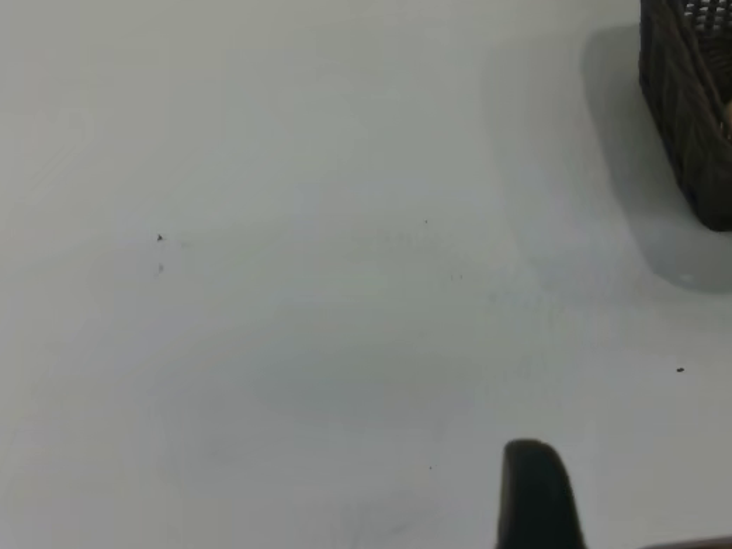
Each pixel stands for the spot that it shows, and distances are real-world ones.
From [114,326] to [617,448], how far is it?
0.276 m

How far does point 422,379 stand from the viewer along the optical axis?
45.7 centimetres

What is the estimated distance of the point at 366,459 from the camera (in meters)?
0.436

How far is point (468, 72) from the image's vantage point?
0.561 metres

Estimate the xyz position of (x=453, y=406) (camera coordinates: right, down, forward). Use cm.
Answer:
(4.6, 7.0, 44.9)

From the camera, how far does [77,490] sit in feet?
1.422

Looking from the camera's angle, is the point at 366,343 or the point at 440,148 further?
the point at 440,148

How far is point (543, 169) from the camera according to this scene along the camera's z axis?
0.522m

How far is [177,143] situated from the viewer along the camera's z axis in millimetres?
538

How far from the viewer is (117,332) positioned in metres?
0.476

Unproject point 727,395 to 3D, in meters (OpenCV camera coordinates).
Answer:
(0.190, 0.064, 0.448)

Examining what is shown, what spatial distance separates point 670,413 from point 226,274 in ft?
0.831

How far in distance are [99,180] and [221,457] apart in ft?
0.632

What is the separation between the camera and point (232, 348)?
18.47 inches

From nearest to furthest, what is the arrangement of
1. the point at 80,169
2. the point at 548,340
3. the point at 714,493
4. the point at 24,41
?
the point at 714,493 < the point at 548,340 < the point at 80,169 < the point at 24,41

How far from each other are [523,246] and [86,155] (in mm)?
269

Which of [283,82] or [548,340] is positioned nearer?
[548,340]

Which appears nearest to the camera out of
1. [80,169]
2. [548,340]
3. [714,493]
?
[714,493]

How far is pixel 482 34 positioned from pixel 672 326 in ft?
0.770

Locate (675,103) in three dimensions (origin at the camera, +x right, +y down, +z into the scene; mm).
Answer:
(168, -93, 469)

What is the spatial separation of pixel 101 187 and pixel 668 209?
0.335 metres

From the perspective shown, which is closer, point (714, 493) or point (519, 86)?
point (714, 493)

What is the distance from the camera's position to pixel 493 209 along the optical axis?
50.9cm
